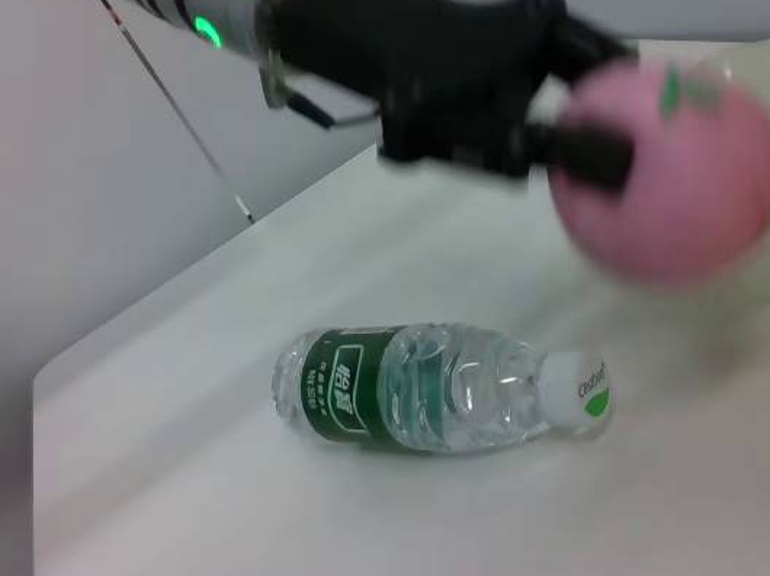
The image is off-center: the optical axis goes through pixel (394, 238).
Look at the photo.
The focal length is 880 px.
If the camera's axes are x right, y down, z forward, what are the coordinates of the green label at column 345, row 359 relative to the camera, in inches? (-0.9, 2.3, 16.7)
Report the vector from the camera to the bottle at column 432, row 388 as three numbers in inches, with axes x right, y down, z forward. (0.7, 2.6, 15.4)
